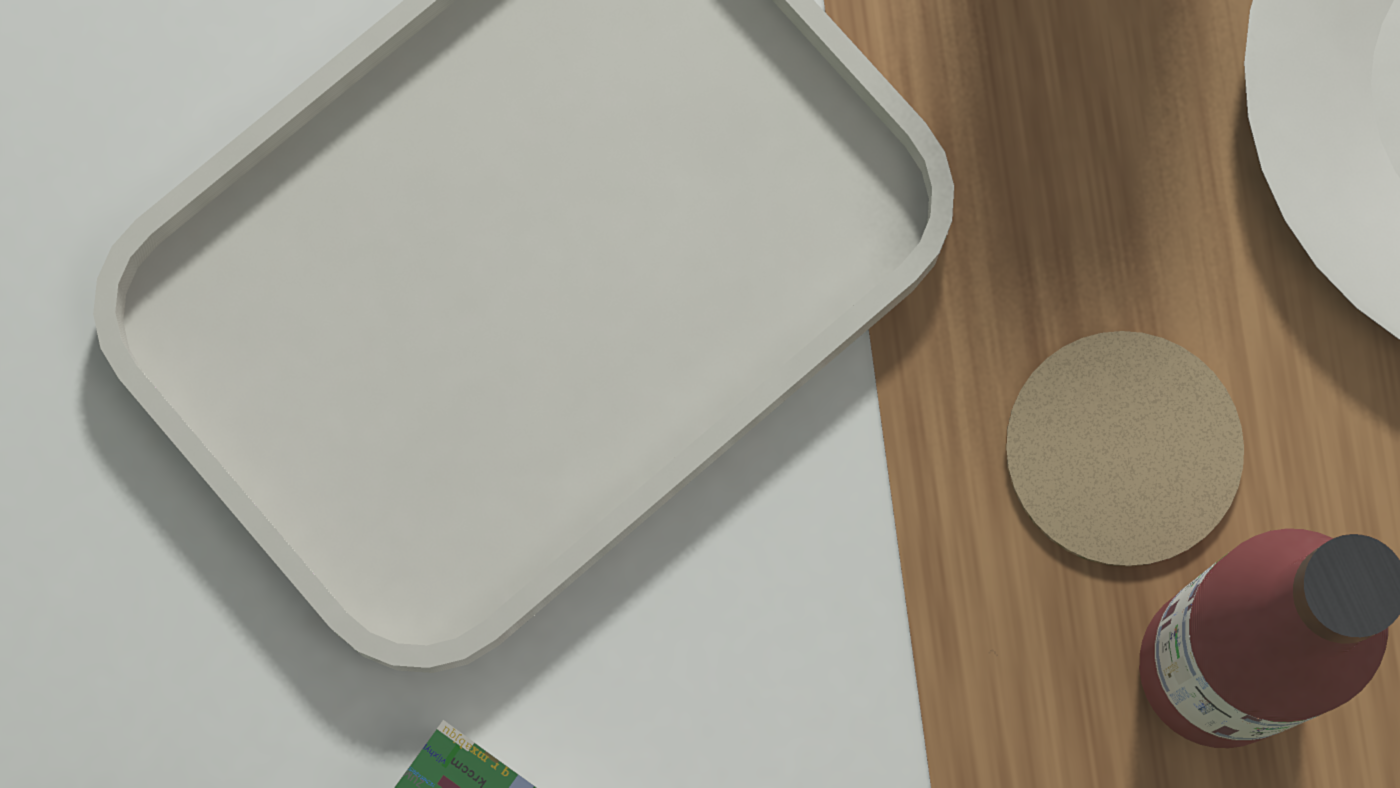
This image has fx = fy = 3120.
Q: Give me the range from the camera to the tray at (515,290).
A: about 114.8 centimetres
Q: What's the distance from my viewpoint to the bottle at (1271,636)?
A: about 95.2 centimetres
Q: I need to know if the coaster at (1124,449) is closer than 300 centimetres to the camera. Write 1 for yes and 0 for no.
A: 1
